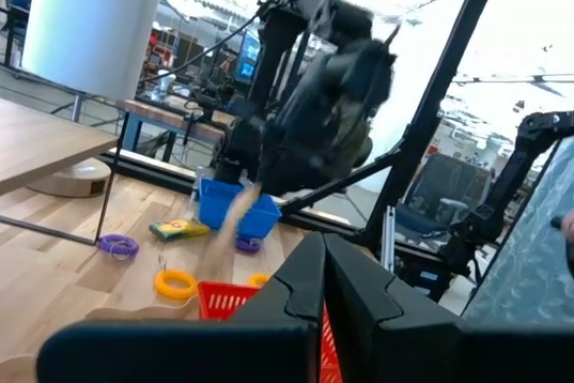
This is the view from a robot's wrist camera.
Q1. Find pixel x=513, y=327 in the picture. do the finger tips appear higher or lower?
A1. The finger tips are higher in the picture.

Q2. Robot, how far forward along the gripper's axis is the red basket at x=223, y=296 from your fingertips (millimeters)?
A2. 206 millimeters in the pointing direction.

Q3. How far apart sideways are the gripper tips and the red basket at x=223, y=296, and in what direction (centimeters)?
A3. Approximately 7.9 centimeters to the left.

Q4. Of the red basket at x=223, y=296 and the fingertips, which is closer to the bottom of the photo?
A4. The red basket at x=223, y=296 is nearer the bottom of the photo than the fingertips.

